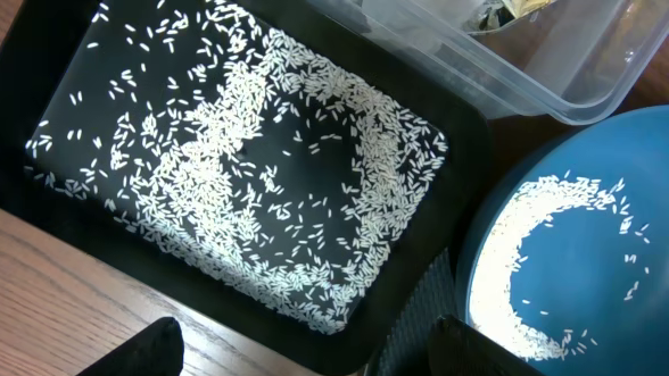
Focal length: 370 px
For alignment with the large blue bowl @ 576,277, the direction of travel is right.
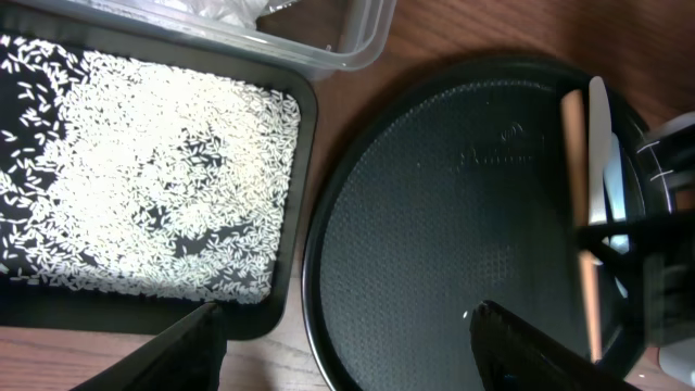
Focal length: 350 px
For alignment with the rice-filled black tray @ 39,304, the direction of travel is left.
